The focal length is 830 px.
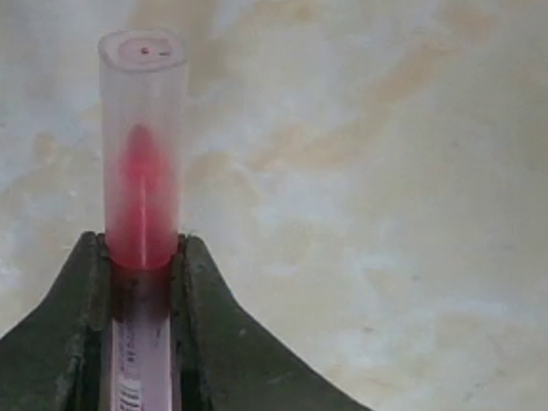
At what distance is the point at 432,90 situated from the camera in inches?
7.34

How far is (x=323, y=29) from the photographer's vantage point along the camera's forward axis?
176 millimetres

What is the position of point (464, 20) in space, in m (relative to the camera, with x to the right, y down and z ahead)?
(0.039, -0.039, 0.180)

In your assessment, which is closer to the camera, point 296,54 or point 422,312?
point 296,54

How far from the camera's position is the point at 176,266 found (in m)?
0.133

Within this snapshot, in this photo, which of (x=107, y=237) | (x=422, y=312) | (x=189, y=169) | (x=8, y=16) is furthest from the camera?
(x=422, y=312)

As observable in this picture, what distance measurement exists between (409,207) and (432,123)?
0.021 meters

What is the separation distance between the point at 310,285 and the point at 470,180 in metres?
0.045

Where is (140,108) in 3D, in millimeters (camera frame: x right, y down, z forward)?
(-19, -14, 114)

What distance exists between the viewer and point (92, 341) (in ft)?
0.318

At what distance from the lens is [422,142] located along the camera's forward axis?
7.57 inches

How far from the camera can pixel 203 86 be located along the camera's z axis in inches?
6.98

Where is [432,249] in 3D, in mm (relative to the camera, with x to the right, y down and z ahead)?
(37, 10, 207)

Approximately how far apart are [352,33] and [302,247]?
0.053 m

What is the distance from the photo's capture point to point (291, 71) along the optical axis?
17.9 cm

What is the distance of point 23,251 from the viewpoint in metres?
0.190

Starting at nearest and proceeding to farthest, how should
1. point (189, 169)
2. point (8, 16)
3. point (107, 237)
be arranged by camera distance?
1. point (107, 237)
2. point (8, 16)
3. point (189, 169)

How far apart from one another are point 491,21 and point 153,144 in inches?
3.69

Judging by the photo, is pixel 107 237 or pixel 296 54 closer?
pixel 107 237

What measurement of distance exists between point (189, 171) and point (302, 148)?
2.6 cm

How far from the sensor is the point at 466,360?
0.737ft

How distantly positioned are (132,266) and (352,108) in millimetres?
74
